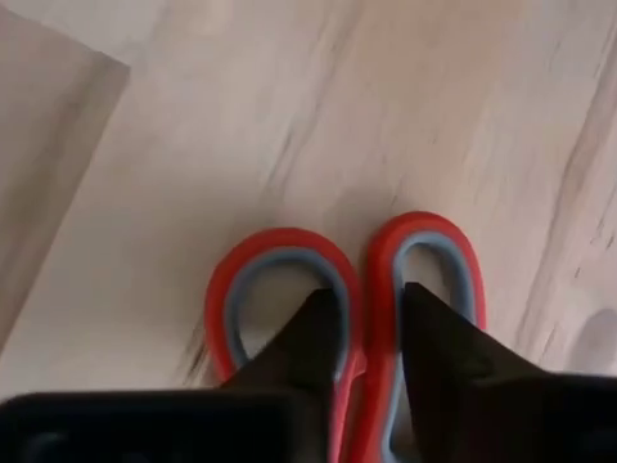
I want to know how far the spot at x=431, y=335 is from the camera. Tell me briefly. The depth of the spot at x=431, y=335 is 7.6 cm.
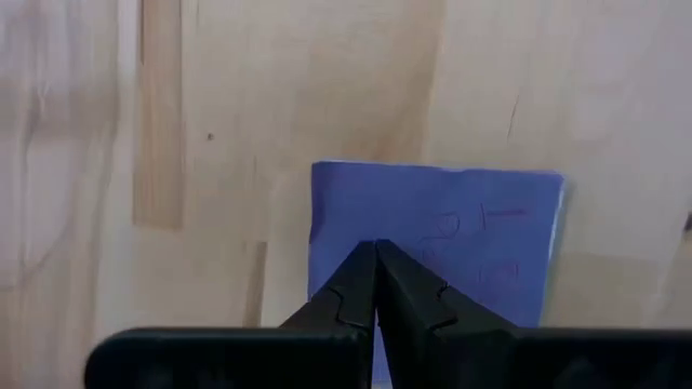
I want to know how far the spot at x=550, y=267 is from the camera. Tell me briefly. The depth of the spot at x=550, y=267 is 12.7 cm.
